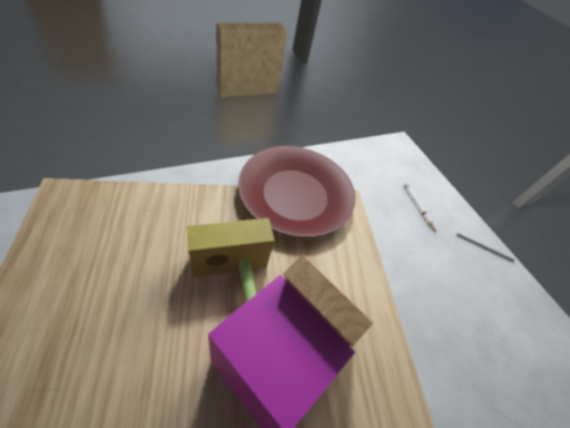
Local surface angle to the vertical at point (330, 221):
63 degrees
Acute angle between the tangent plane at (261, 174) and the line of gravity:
63 degrees
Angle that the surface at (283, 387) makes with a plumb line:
90 degrees
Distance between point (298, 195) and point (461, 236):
23.0 centimeters
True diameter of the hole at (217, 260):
2.3 centimeters
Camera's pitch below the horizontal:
52 degrees
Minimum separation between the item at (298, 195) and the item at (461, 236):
15.1 centimeters
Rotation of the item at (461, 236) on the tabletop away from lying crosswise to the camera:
27 degrees
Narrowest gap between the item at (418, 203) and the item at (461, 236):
3.1 centimeters
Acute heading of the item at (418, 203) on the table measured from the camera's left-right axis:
74 degrees
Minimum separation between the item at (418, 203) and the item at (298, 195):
9.5 centimeters
